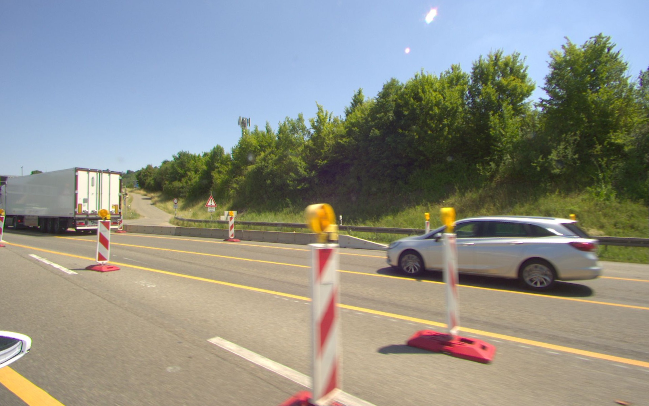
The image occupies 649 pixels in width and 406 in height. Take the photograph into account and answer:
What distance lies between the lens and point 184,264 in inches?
376

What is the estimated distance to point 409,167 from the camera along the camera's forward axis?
26.4m

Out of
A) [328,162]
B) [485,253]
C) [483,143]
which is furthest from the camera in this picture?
[328,162]

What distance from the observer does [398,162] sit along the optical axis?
25000 millimetres

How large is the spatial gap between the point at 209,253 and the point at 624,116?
24.2 meters

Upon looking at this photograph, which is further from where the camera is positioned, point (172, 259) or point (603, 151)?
point (603, 151)

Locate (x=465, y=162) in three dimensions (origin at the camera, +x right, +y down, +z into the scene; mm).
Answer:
(10388, -3323, 24418)

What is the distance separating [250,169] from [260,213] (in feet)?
27.5

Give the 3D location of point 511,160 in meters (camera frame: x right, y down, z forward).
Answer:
(11.92, -3.00, 21.18)

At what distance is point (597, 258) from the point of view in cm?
618

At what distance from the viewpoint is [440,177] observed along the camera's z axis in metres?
24.2

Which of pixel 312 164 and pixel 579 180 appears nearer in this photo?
pixel 579 180

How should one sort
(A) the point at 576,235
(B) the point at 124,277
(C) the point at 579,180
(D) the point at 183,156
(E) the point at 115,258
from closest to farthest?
(A) the point at 576,235 < (B) the point at 124,277 < (E) the point at 115,258 < (C) the point at 579,180 < (D) the point at 183,156

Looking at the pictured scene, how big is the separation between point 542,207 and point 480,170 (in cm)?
570

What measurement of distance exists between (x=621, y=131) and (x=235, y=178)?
139ft

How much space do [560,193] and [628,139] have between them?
13.8 feet

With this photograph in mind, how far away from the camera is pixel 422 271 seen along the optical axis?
26.4 feet

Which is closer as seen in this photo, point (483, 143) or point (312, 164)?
point (483, 143)

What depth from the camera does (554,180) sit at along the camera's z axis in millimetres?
19428

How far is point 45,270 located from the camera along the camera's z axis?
831cm

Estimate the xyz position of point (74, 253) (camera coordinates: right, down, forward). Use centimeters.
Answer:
(-877, 149, 1161)

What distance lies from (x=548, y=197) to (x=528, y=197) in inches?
38.1

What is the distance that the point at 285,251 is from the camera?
13399 millimetres
